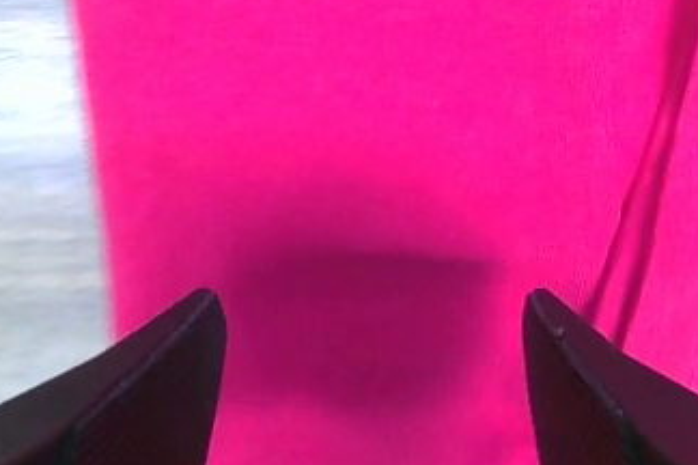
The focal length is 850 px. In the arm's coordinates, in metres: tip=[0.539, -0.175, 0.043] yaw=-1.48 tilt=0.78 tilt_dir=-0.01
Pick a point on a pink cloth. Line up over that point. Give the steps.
Pink cloth: at (421, 1)
Spot straight below the gripper: (365, 275)
Gap right in the image ≈ 0.011 m
Gap up in the image ≈ 0.053 m
Image right, in the arm's axes = (cos(yaw), sin(yaw)) = (cos(-1.48), sin(-1.48)) = (0.091, -0.996)
Image up, in the arm's axes = (-sin(yaw), cos(yaw)) = (0.996, 0.091)
Move = gap right × image right + gap up × image up = 0.011 × (0.091, -0.996) + 0.053 × (0.996, 0.091) = (0.054, -0.006) m
Target = tip + move = (0.539, -0.175) + (0.054, -0.006) = (0.593, -0.181) m
Distance to move = √(0.054² + (-0.006)²) = 0.054 m
Already lined up (within 0.02 m)? 0.054 ≥ 0.02, so no
